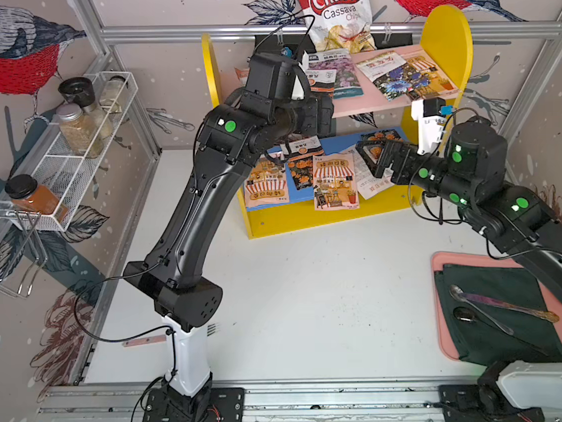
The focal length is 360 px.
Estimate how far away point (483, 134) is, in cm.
48.8
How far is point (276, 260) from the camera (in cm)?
96.7
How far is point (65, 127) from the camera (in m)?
0.721
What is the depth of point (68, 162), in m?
0.777
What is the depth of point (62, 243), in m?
0.839
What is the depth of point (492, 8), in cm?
94.3
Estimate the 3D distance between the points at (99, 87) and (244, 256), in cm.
56.5
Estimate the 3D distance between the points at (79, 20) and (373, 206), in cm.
86.4
